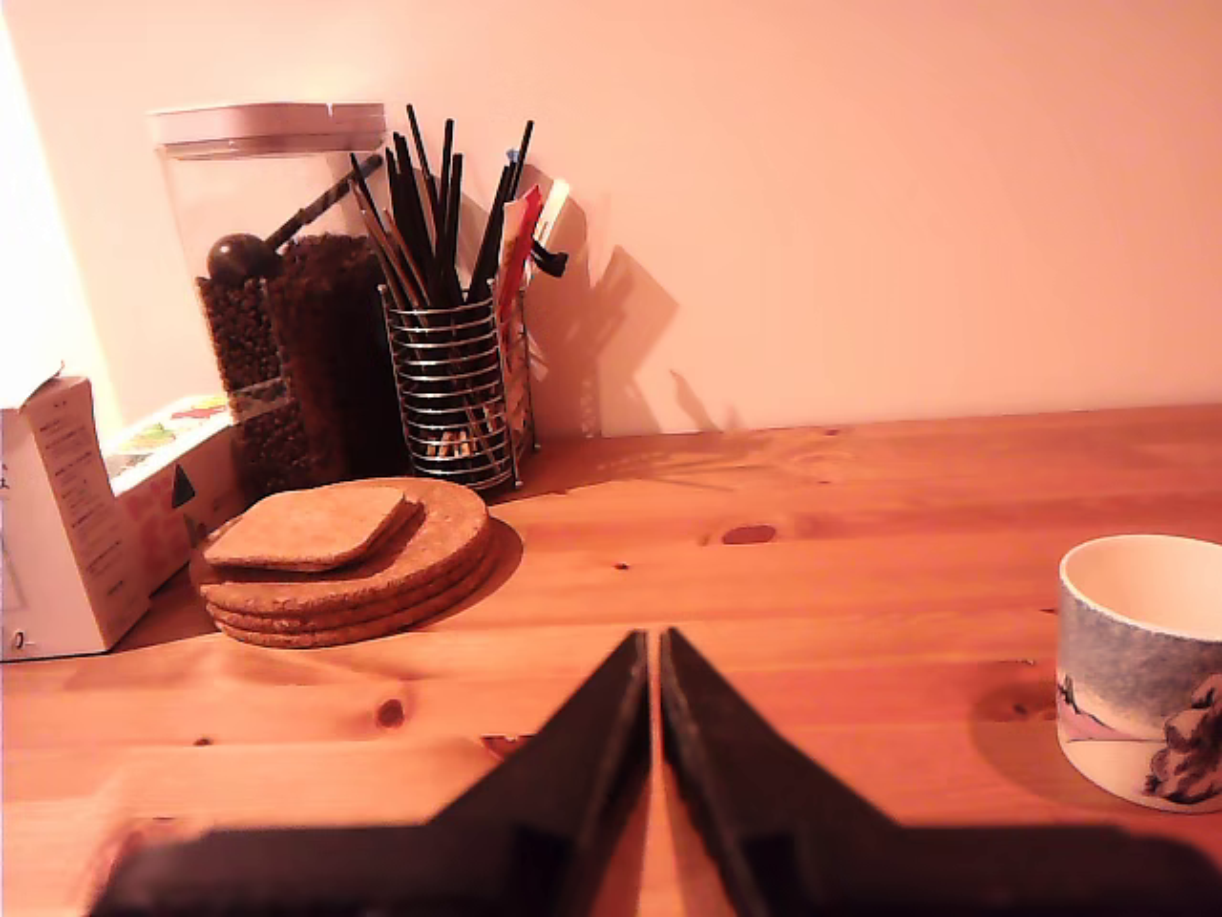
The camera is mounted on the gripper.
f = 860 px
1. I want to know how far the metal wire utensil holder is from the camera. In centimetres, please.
60.5 cm
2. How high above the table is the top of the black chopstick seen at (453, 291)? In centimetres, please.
23.9 cm
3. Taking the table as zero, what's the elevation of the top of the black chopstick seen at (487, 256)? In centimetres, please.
21.3 cm
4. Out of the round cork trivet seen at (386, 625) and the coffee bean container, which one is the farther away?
The coffee bean container
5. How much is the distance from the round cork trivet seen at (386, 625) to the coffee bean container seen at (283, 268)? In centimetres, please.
25.0 cm
